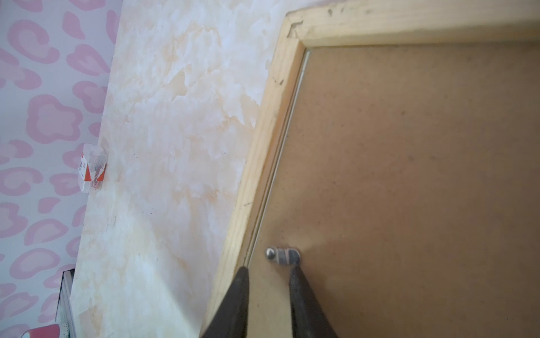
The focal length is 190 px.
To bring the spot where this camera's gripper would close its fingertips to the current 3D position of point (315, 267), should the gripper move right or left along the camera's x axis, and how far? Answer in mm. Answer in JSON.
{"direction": "right", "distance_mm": 24}

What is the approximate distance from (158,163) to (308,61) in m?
0.194

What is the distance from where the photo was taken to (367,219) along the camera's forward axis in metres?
0.080

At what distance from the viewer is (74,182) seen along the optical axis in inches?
17.07

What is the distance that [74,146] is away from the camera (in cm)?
41.2

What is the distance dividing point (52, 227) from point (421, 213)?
66.7cm

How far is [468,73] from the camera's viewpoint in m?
0.066

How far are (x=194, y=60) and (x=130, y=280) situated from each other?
263mm

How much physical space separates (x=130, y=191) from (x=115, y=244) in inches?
3.37

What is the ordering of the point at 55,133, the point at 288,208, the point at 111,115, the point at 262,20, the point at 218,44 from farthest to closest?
1. the point at 55,133
2. the point at 111,115
3. the point at 218,44
4. the point at 262,20
5. the point at 288,208

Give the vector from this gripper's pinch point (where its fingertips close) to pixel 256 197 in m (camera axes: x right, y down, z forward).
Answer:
(-0.006, -0.035, 0.015)

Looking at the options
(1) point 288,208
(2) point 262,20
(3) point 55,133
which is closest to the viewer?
(1) point 288,208

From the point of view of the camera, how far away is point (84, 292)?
360 mm

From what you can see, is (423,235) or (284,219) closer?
(423,235)

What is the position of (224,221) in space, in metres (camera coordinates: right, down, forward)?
(-0.035, 0.038, 0.148)

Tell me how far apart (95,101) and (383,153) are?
55.9 centimetres

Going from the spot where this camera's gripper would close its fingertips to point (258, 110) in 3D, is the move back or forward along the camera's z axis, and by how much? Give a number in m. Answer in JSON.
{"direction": "forward", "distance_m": 0.040}

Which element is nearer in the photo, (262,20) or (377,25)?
(377,25)

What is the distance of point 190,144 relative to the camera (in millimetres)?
181

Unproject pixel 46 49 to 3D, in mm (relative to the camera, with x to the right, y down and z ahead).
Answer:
(-403, -205, 342)

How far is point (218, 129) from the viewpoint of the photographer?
0.521 feet

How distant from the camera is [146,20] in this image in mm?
268

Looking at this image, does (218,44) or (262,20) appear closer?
(262,20)

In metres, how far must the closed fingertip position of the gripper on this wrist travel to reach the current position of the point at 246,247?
0.024

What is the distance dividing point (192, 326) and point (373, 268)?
0.163 meters

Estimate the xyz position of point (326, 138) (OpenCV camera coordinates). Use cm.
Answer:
(2.9, -1.4, 9.3)

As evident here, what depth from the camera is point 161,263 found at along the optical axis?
0.655ft
